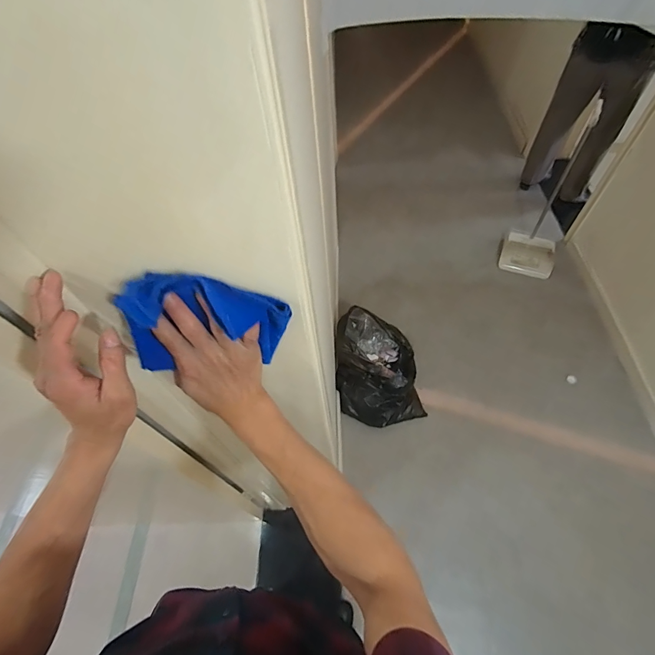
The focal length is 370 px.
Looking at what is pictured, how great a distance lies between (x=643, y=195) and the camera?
174.1cm

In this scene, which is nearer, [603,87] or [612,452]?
[612,452]

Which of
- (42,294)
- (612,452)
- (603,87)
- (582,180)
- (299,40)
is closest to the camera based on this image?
(42,294)

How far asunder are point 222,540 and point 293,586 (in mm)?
323

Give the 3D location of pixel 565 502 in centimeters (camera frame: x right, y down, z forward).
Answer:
(114.7, 84.3, 180.9)

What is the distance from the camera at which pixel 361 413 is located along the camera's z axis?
63.96 inches

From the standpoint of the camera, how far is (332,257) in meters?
1.915

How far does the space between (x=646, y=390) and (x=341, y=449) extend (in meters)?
1.372

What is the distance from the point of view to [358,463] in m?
1.593

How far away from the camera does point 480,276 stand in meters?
2.100

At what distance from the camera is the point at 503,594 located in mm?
1329

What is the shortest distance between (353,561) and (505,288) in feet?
6.468

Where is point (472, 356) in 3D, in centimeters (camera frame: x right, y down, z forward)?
(81.8, 16.5, 212.0)

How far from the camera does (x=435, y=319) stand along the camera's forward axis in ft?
7.108

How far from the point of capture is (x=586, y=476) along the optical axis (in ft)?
5.884

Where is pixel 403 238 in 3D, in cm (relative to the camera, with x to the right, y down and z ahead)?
(47.5, -55.2, 233.3)

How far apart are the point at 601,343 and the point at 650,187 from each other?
0.734m

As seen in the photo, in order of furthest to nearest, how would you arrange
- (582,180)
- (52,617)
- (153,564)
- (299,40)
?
(582,180), (153,564), (299,40), (52,617)

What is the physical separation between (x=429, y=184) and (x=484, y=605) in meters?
2.334

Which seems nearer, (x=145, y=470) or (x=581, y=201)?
(x=145, y=470)

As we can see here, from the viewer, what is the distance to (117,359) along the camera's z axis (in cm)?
34.8

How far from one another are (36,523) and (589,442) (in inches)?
84.23

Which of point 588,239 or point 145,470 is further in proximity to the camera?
point 588,239
